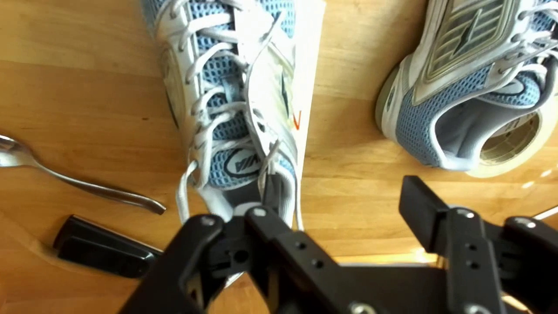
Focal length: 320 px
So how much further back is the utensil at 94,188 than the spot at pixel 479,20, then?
approximately 94 mm
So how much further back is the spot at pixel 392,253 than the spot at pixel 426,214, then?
approximately 407 mm
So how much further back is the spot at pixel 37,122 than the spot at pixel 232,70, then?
approximately 117 mm
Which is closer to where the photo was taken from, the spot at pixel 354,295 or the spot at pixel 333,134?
the spot at pixel 354,295
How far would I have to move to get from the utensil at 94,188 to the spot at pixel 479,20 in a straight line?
approximately 411 mm
